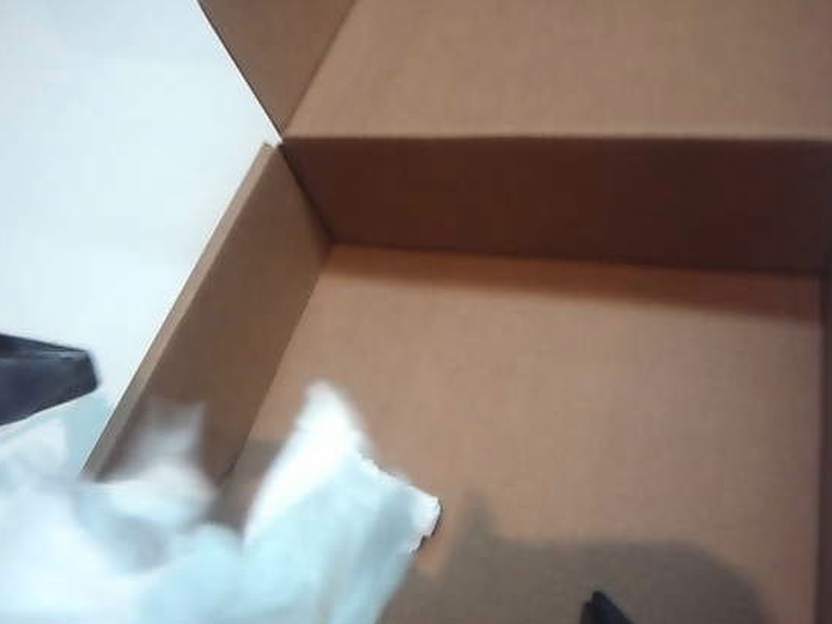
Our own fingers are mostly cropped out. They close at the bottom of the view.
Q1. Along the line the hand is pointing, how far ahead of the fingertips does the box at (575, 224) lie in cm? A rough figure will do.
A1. 17 cm

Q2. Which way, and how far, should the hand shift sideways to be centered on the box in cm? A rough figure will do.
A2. Right: 6 cm

